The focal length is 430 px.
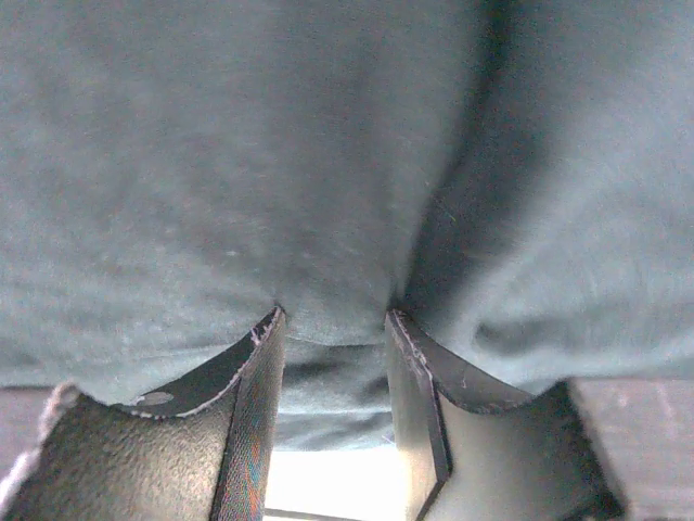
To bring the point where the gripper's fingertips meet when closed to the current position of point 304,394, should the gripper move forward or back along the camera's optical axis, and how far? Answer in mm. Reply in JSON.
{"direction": "forward", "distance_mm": 24}

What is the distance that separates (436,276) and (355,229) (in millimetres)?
31

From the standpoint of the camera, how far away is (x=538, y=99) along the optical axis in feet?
0.325

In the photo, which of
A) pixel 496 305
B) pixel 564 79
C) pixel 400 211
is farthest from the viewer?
pixel 496 305

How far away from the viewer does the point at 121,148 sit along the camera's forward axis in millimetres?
112

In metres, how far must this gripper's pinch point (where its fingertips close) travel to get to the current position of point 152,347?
0.070

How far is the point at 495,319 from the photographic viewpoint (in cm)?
15.0

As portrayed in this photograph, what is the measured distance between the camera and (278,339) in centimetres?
12.6

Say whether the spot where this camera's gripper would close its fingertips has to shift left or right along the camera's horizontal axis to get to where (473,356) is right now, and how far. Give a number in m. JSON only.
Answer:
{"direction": "right", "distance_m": 0.050}

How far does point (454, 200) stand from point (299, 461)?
0.582 ft

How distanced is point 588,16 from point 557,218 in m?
0.052

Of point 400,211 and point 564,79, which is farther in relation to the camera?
point 400,211

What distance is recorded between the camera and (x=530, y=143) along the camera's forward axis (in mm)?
105

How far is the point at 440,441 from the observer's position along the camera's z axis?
68mm

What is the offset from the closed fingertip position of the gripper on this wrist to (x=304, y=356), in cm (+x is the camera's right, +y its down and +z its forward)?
(-1.4, 1.8, 1.6)

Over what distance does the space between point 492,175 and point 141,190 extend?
97 millimetres

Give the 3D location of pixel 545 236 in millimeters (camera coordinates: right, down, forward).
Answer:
(58, -8, 123)

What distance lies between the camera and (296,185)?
0.119 m

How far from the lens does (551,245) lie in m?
0.127

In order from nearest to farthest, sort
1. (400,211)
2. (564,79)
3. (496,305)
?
1. (564,79)
2. (400,211)
3. (496,305)

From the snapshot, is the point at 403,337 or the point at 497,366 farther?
the point at 497,366

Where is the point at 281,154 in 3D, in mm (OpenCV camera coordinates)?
(-18, -29, 113)

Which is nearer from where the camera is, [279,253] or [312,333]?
[279,253]

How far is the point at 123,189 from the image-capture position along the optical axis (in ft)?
0.390

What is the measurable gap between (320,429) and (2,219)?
14.8 centimetres

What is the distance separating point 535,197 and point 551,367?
0.085 metres

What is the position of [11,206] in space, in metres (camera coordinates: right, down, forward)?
(-0.094, -0.016, 0.117)
